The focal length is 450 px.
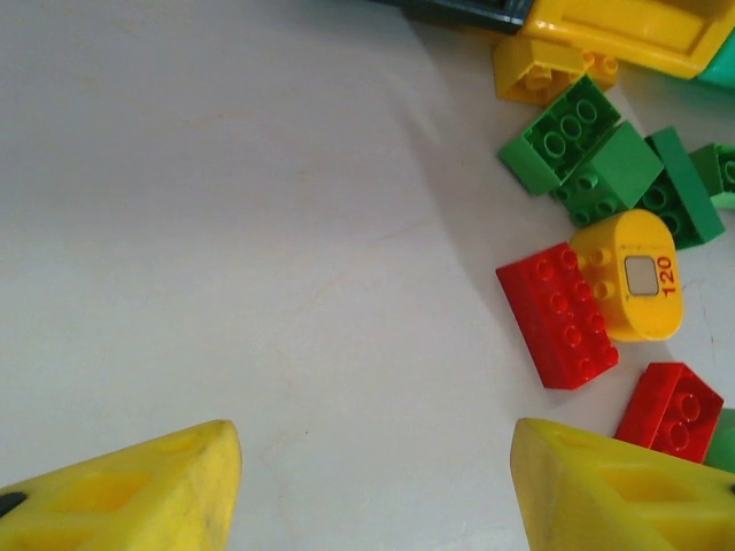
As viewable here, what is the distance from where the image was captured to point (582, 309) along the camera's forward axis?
0.691 ft

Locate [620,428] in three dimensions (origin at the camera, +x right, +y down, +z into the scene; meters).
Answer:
(0.126, 0.077, 0.223)

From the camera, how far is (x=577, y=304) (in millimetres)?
210

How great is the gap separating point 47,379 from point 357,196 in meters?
0.139

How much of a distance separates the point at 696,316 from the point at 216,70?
0.949 ft

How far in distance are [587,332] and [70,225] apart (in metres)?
0.222

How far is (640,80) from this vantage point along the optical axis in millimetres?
285

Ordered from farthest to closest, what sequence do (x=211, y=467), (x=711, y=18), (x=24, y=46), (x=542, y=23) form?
1. (x=711, y=18)
2. (x=542, y=23)
3. (x=24, y=46)
4. (x=211, y=467)

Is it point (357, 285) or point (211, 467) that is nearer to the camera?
point (211, 467)

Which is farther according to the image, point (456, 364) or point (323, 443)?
point (456, 364)

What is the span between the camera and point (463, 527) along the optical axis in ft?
0.632

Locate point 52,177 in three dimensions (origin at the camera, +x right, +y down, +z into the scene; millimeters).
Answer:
(-119, -37, 169)

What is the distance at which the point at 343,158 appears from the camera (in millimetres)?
208

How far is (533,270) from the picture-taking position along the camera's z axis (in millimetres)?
206

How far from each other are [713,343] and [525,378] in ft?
0.440

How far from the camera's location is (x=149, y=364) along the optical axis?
167 mm

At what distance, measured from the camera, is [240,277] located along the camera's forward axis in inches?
7.22

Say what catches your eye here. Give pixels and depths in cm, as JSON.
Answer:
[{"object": "red brick", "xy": [559, 313], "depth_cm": 20.4}]
